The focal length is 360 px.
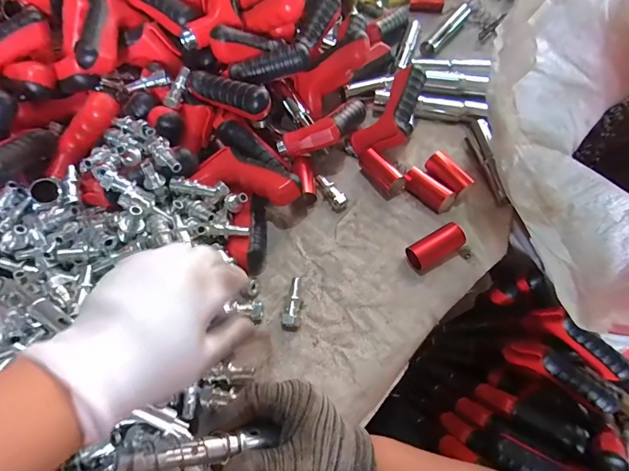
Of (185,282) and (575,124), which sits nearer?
(185,282)

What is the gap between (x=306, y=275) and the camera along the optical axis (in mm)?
412

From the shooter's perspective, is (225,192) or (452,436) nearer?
(225,192)

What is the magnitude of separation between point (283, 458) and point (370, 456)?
0.072 m

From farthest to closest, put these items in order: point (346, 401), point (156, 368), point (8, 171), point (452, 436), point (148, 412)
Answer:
point (452, 436) → point (8, 171) → point (346, 401) → point (148, 412) → point (156, 368)

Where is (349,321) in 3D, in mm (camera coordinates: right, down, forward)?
(37, 92, 384)

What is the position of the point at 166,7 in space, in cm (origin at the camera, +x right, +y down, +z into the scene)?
(-19.0, -29.4, 46.4)

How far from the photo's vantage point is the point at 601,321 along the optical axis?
0.351 meters

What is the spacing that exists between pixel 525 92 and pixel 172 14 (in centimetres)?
44.2

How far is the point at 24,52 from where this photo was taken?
456 mm

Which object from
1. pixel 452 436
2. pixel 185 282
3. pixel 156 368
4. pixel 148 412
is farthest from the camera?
pixel 452 436

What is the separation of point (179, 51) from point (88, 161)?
0.665 ft

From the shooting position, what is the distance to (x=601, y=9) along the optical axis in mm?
464

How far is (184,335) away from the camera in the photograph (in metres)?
0.212

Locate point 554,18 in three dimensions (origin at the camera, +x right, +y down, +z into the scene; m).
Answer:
(0.288, -0.261, 0.433)

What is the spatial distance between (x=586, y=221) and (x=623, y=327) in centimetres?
10.3

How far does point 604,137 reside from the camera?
2.175 ft

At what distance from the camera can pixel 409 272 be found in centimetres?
40.9

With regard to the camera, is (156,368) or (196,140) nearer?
(156,368)

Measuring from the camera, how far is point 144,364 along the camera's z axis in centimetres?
19.9

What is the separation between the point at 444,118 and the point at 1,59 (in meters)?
0.581

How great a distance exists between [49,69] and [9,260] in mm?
238

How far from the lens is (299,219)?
0.453 metres
